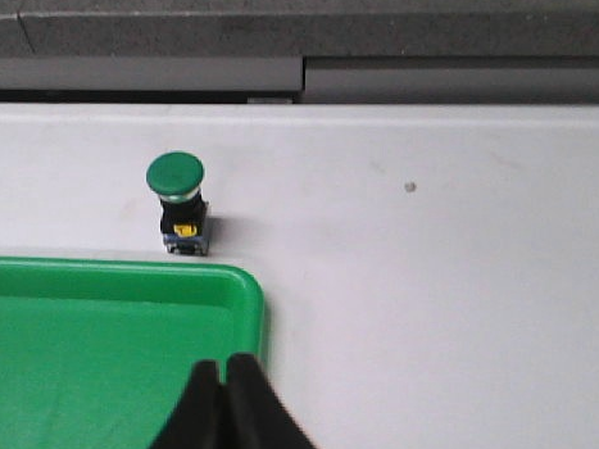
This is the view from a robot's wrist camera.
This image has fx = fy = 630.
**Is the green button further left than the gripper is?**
yep

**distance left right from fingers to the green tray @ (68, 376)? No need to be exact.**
left 0.10 metres

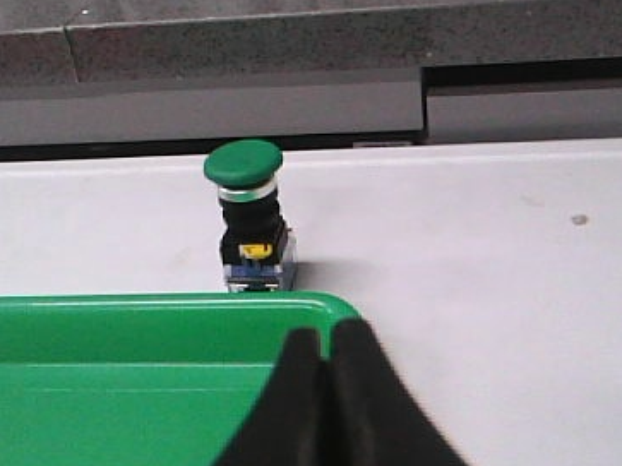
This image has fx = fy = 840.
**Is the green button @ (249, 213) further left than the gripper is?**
yep

